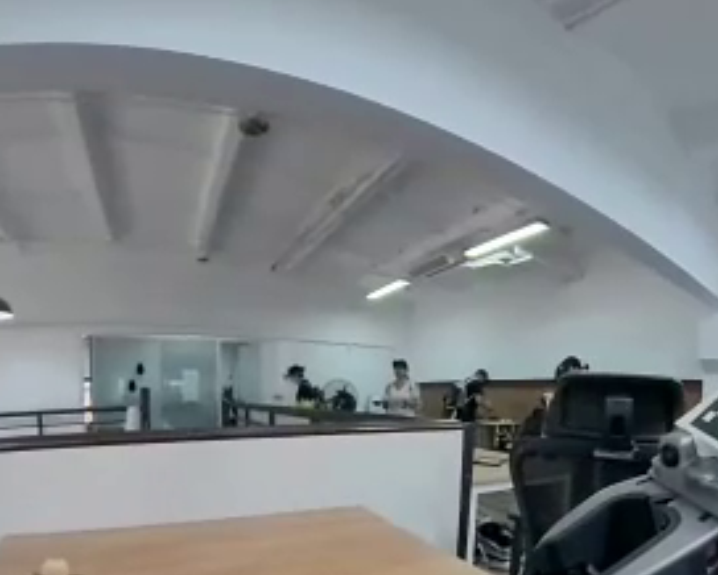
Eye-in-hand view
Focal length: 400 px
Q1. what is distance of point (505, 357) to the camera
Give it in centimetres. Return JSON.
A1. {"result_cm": 508.6}

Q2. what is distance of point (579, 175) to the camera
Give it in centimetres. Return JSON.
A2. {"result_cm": 208.0}

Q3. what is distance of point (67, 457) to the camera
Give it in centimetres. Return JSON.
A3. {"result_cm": 83.7}

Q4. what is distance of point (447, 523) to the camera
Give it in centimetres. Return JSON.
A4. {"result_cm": 124.5}

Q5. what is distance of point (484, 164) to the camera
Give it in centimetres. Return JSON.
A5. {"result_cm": 188.5}

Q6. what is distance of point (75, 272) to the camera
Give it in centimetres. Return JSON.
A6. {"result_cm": 530.5}

